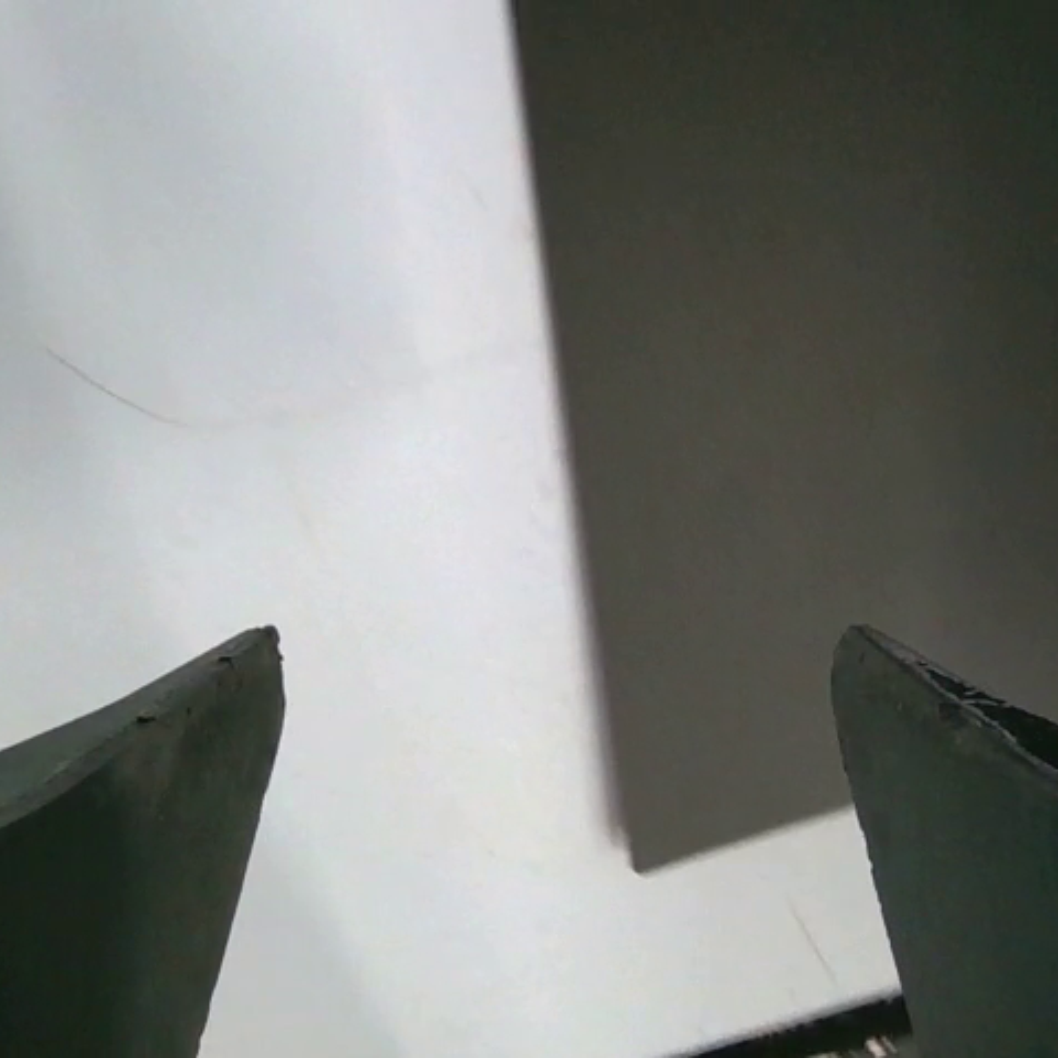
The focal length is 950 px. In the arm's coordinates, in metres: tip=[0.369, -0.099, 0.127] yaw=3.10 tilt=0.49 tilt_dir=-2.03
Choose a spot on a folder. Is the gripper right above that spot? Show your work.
Folder: at (924, 353)
Going straight down, the gripper lands at: (466, 427)
Offset right in the image ≈ 0.133 m
Offset up in the image ≈ 0.013 m
Image right, in the arm's axes = (cos(yaw), sin(yaw)) = (cos(3.10), sin(3.10)) = (-0.999, 0.042)
Image up, in the arm's axes = (-sin(yaw), cos(yaw)) = (-0.042, -0.999)
Move = offset right * image right + offset up * image up = 0.133 * (-0.999, 0.042) + 0.013 * (-0.042, -0.999) = (-0.133, -0.007) m
New position = tip + move = (0.369, -0.099) + (-0.133, -0.007) = (0.236, -0.106) m
Length of the move = sqrt((-0.133)^2 + (-0.007)^2) = 0.133 m
Lined up (within 0.02 m)? 0.133 >= 0.02, so no
